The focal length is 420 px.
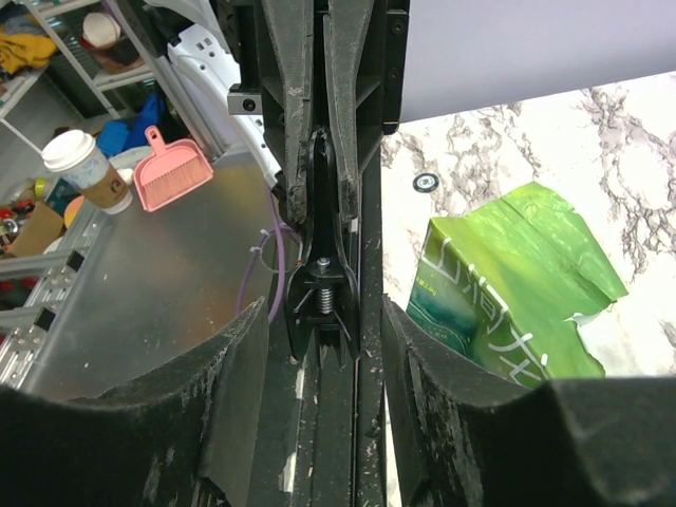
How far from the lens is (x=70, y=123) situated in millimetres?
2548

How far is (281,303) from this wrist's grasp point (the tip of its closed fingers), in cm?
43.3

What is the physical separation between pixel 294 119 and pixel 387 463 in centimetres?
39.9

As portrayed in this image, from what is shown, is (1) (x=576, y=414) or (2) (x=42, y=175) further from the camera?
(2) (x=42, y=175)

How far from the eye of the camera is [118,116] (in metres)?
2.439

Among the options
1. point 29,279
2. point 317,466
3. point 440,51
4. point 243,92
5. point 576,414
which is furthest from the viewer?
point 29,279

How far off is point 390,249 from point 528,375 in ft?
1.066

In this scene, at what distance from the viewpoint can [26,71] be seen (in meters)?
2.102

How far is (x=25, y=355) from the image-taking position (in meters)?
0.641

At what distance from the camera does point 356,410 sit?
47.0 cm

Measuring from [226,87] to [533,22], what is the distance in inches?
19.03

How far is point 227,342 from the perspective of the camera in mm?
104

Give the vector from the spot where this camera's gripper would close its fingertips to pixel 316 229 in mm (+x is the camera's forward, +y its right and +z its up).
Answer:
(-19, -2, 28)

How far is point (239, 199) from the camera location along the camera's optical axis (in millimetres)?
728

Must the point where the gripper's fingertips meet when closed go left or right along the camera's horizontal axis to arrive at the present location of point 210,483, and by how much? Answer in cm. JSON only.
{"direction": "left", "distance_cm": 1.9}

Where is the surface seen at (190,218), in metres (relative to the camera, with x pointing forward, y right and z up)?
(0.735, -0.267, 0.067)

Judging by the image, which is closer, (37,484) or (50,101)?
(37,484)

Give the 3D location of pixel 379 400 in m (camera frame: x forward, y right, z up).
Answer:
(0.470, 0.044, -0.165)

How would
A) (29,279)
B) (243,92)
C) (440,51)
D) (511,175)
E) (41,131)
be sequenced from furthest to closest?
(41,131)
(29,279)
(440,51)
(511,175)
(243,92)

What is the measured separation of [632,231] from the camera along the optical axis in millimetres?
498

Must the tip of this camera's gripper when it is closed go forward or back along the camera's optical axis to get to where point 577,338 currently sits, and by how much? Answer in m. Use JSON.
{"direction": "forward", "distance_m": 0.119}

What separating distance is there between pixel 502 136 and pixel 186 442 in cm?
68.6

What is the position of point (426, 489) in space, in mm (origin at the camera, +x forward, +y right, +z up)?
(74, 15, -42)

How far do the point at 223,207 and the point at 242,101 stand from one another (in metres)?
0.563

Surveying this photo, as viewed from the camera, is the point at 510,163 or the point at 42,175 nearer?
the point at 510,163

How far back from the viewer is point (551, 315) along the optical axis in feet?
0.916

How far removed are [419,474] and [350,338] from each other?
64 mm
